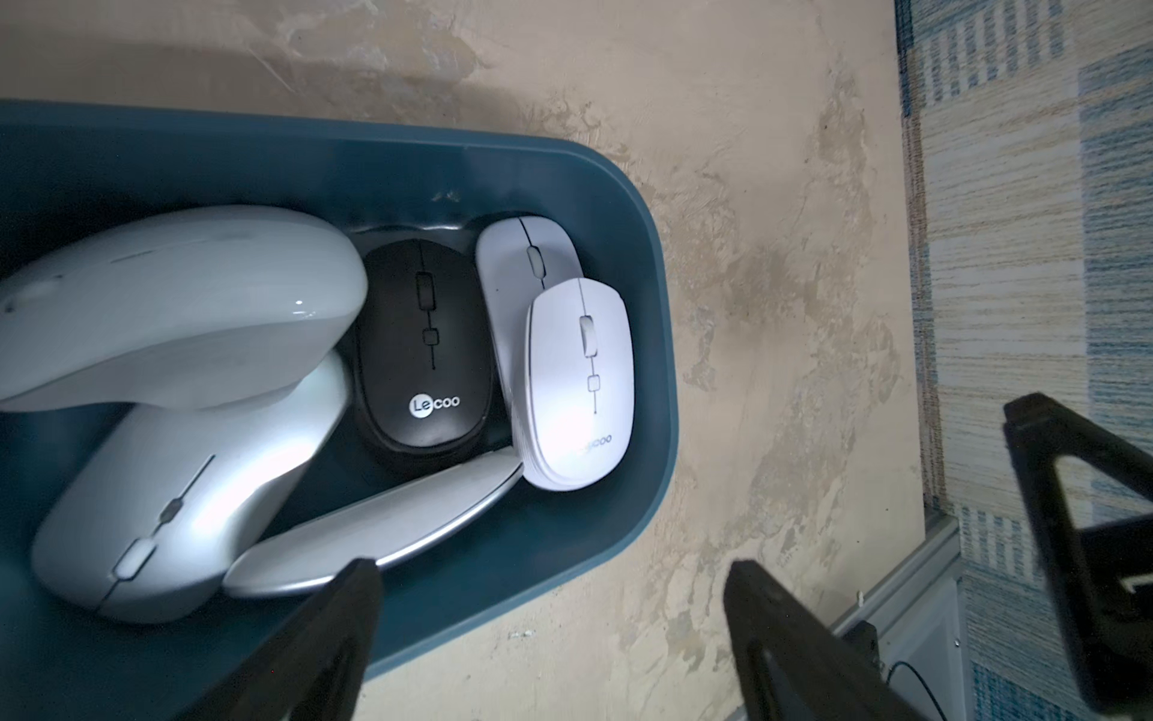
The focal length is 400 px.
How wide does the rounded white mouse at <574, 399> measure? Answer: 6 cm.
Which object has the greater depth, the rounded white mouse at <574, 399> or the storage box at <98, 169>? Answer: The rounded white mouse.
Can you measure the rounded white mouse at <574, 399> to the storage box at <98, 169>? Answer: 17 cm.
